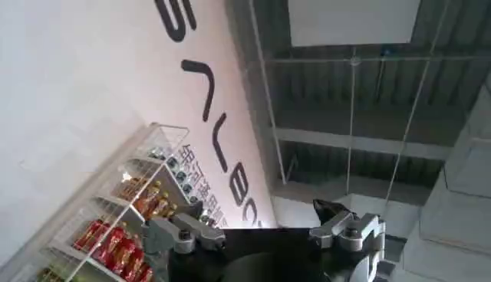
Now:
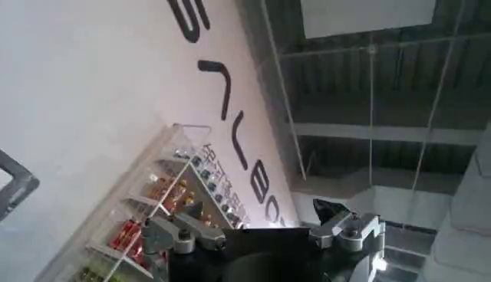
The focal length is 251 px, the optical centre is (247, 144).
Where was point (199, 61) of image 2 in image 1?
[183, 61]
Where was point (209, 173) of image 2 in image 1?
[185, 175]
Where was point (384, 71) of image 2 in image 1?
[366, 83]
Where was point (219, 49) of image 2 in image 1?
[204, 50]
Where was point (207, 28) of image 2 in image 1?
[193, 28]
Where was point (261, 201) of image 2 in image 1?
[239, 204]
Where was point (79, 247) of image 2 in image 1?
[40, 247]
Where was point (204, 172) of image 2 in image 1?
[180, 174]
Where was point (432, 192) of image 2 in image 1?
[404, 203]
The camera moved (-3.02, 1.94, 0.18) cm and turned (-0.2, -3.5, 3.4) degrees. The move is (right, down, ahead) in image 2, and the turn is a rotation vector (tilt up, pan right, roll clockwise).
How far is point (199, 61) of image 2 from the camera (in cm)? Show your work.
Match in image 1: (183, 61)
Lens distortion: small
With the camera's turn undone = (183, 61) rotated by (0.2, 3.5, -3.4) degrees = (194, 65)
Shift in x = 194 - 199 = -5 px, too small to triangulate
Depth: about 141.5 cm
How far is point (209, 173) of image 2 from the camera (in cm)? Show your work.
Match in image 1: (185, 175)
Lens distortion: small
With the camera's turn undone = (185, 175) rotated by (0.2, 3.5, -3.4) degrees = (203, 177)
Shift in x = 203 - 209 = -6 px, too small to triangulate
Depth: about 117.3 cm
